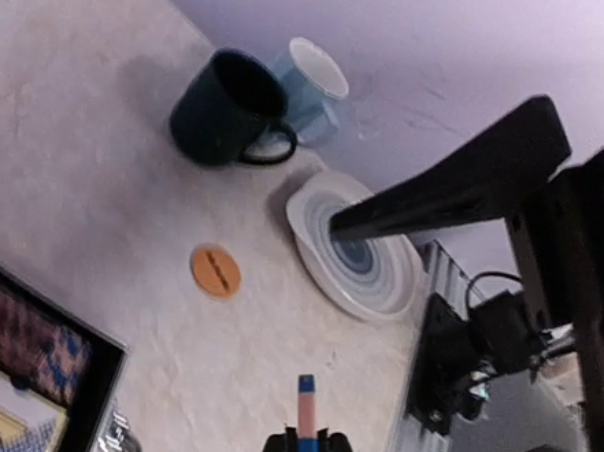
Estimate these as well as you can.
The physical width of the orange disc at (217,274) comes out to 50mm.
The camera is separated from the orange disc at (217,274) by 403mm.
